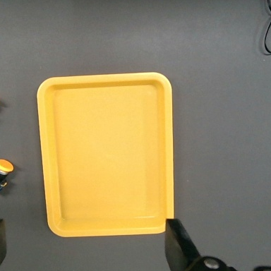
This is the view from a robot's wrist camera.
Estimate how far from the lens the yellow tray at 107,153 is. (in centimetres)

58 cm

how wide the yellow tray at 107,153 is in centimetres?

27 cm

